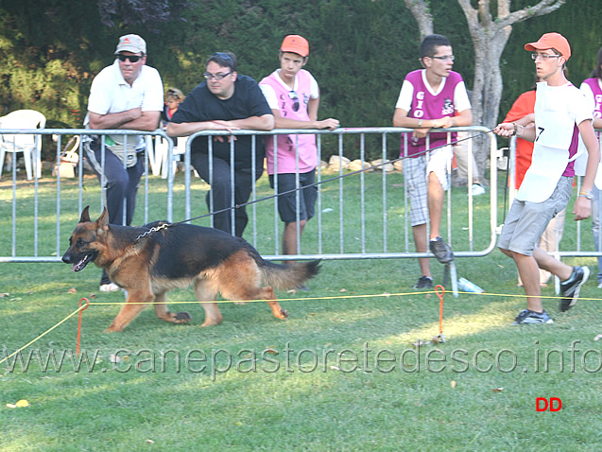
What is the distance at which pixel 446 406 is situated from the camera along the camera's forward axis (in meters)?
8.39

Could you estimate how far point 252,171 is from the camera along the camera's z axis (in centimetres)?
1418

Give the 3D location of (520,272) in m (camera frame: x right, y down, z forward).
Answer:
(1.58, 0.34, 11.55)

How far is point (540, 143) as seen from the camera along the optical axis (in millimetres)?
11140

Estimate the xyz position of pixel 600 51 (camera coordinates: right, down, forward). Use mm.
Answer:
(2574, -1498, 13773)

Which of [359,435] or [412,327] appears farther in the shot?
[412,327]

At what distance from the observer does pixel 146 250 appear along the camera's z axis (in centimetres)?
1160

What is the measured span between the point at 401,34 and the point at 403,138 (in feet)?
59.6

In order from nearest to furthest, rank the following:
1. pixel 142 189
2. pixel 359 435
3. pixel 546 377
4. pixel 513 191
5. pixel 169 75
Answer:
pixel 359 435 < pixel 546 377 < pixel 513 191 < pixel 142 189 < pixel 169 75

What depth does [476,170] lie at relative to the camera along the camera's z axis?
27.5 metres

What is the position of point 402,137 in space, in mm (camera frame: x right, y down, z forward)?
(930, -813, 14742)

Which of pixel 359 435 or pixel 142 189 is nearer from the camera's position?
pixel 359 435

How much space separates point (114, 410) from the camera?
8.30m

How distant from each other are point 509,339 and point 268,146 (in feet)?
13.8

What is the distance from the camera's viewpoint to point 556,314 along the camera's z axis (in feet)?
39.7

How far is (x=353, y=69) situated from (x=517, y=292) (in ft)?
64.1

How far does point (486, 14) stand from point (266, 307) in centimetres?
1485

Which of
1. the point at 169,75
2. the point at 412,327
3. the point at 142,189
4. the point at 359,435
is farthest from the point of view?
the point at 169,75

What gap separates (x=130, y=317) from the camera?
11336mm

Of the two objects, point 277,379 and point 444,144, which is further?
point 444,144

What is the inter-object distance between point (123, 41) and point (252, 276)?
3176mm

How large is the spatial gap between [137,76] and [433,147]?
2.68 meters

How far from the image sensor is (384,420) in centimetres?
802
